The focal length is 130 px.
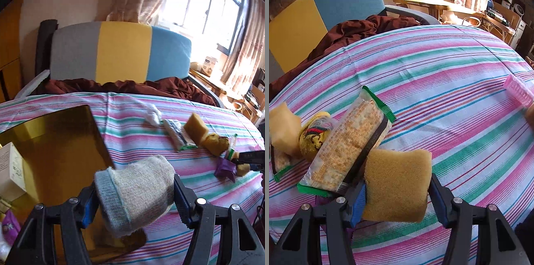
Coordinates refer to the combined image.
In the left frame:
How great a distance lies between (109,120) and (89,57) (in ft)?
2.334

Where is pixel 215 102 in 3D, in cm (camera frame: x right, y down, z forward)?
(53.8, -20.7, 67.0)

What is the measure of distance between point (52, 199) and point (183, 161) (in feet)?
0.874

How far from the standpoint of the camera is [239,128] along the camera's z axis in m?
0.439

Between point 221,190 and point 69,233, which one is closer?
point 69,233

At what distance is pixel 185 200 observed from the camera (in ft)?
0.227

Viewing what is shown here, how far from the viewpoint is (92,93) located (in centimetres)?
40.0

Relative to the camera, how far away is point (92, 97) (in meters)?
0.386

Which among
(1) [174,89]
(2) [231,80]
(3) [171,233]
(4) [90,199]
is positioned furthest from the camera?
(2) [231,80]

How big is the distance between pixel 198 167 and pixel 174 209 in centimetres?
12.0

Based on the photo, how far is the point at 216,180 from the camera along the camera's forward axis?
0.728ft

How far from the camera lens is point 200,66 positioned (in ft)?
3.642

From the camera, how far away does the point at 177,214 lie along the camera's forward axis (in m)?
0.162

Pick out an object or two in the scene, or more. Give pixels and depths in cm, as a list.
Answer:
- rolled grey sock (138,193): 8.3 cm

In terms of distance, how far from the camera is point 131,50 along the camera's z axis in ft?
2.501

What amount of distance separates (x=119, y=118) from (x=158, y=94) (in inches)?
8.88

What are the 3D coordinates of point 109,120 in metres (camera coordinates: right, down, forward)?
(-0.059, -0.031, 0.315)
